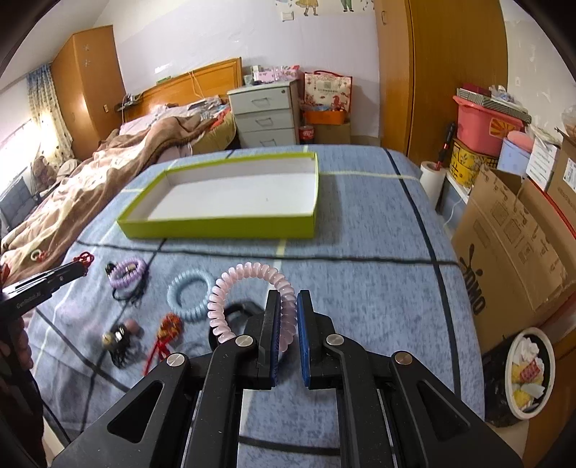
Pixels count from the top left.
**I'd like the distance from the camera to the box at (216, 229). Give it in millimetres. Use a full sentence.**
The box at (216, 229) lies at roughly 230 millimetres from the camera.

**Let me know the depth of the point at (240, 231). Give it in millimetres. Tell me briefly.**
The depth of the point at (240, 231) is 228 millimetres.

**distance from camera to the point at (430, 396), in millimetres? Use a full sentence.**
The distance from the camera to the point at (430, 396) is 43 millimetres.

**Tell me the distance between the camera and the point at (409, 203). Give it in millimetres. Tell me briefly.**
The depth of the point at (409, 203) is 249 millimetres.

**I want to know how far the point at (330, 62) is from the camera. Give it in millimetres. Tell me briefly.**
The point at (330, 62) sits 1224 millimetres from the camera.

**Which object lies further away from the lens, the point at (164, 155) or the point at (103, 227)? Use a full sentence.**
Of the pair the point at (164, 155) and the point at (103, 227), the one farther out is the point at (164, 155).

